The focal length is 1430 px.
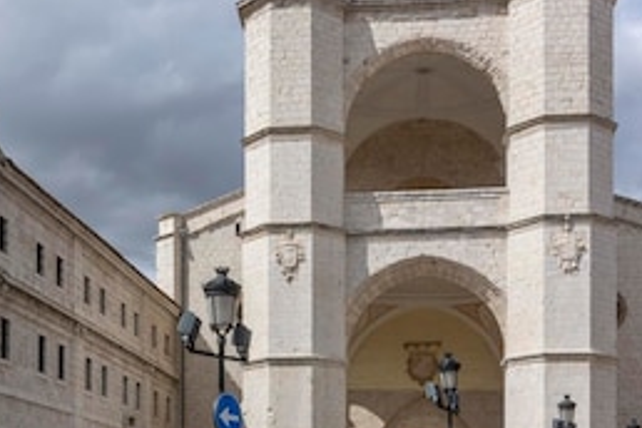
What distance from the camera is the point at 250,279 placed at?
50.9 m

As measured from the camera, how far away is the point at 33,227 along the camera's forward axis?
41.7 metres

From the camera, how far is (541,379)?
48.2 meters

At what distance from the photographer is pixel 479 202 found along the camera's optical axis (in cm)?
5225

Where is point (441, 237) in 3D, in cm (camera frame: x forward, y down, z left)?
(5194, 86, -433)

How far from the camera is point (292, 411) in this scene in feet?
162

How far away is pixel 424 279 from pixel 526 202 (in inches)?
378

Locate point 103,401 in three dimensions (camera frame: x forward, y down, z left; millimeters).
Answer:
(47748, 6313, 7313)

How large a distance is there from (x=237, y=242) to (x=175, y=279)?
10.1ft

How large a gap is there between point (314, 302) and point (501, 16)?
12.8 metres

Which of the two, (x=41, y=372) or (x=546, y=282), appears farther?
(x=546, y=282)

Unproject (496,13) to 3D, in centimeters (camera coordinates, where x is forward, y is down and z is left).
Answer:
(5328, -733, -641)

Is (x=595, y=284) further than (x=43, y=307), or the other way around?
(x=595, y=284)

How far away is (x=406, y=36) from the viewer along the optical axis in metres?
53.6

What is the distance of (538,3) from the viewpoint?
168ft

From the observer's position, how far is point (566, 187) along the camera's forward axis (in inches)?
1951

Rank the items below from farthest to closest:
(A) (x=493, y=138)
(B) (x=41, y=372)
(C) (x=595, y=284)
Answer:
(A) (x=493, y=138)
(C) (x=595, y=284)
(B) (x=41, y=372)

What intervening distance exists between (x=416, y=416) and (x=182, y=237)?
45.4ft

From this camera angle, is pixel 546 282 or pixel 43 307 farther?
pixel 546 282

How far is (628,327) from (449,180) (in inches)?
451

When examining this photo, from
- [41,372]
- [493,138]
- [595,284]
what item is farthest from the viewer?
[493,138]

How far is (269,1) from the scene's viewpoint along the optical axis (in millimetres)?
52016

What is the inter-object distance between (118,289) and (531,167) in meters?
15.3
